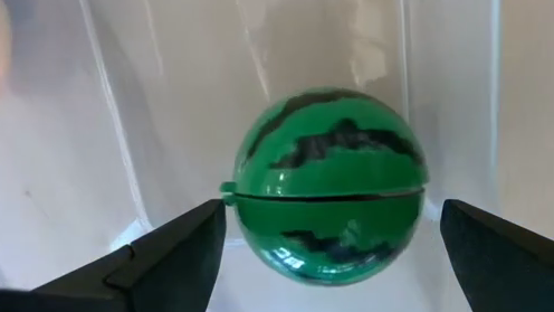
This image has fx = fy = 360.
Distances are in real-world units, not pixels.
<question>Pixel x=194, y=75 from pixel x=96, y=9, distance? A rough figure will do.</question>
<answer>Somewhere around 0.04 m.</answer>
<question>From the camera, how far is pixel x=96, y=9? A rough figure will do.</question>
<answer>0.14 m.</answer>
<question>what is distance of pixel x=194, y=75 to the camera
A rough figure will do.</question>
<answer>It's roughly 0.14 m from the lens.</answer>
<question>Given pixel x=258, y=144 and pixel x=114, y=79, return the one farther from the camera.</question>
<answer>That would be pixel x=114, y=79.</answer>
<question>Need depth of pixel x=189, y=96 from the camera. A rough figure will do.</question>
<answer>The camera is 0.15 m from pixel x=189, y=96.</answer>
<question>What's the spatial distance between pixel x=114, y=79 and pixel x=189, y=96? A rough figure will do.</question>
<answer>The distance is about 0.03 m.</answer>
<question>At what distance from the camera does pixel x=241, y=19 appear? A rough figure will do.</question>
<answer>Depth: 0.14 m.</answer>
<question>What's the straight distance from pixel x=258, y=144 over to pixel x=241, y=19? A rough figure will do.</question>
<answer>Around 0.06 m, point to point.</answer>
